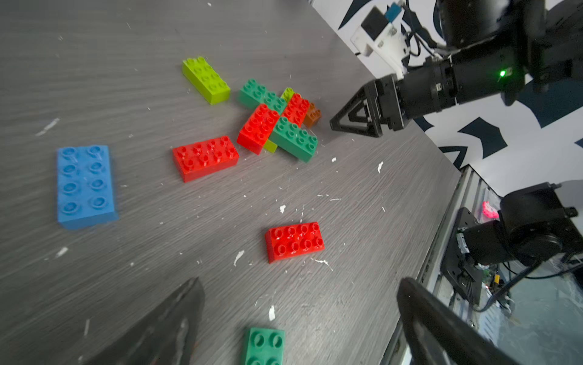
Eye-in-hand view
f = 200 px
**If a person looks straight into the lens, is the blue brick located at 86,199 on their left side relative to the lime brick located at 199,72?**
No.

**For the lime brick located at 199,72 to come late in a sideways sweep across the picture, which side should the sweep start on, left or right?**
Right.

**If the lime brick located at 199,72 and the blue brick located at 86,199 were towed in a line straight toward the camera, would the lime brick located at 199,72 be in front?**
No.

